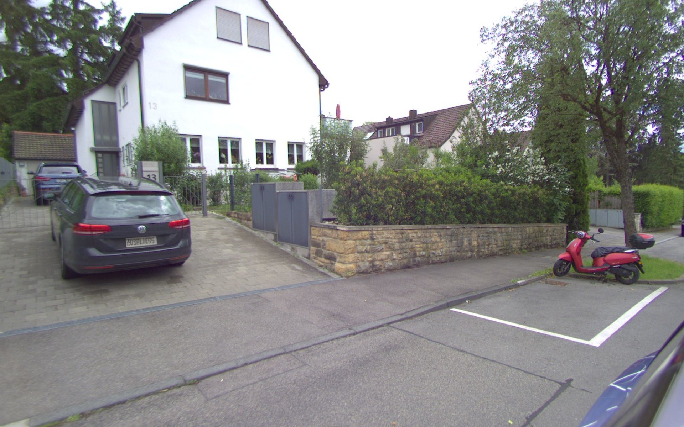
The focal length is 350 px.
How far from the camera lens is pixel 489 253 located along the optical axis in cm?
1037

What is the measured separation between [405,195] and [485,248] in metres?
3.54

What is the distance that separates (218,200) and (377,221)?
27.7ft

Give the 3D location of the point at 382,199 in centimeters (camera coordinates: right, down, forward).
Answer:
(97, -21, 756)

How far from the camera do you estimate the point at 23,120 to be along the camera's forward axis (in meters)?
25.9

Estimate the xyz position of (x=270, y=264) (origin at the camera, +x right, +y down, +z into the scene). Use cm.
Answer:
(-134, 107, 708)

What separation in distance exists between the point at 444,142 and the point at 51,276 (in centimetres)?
2958

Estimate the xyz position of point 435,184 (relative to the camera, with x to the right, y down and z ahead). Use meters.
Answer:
(2.54, -0.61, 9.15)

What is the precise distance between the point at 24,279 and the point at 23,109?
29.4 m

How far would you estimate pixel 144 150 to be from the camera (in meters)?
12.0

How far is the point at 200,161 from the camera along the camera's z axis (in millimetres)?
16010

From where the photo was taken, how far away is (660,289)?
23.4 ft

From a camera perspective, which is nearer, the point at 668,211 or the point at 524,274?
the point at 524,274

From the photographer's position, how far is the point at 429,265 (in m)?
8.35

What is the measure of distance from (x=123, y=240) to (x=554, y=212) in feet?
49.6

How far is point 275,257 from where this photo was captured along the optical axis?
7.58 meters

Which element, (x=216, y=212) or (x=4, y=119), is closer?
(x=216, y=212)

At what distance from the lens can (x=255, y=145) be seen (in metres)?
17.5

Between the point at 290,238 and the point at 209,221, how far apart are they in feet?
10.7

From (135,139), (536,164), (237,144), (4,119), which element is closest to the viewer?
(135,139)

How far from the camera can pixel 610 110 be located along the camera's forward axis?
33.6 ft

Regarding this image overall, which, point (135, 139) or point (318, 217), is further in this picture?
point (135, 139)

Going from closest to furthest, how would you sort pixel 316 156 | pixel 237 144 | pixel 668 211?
pixel 316 156, pixel 237 144, pixel 668 211
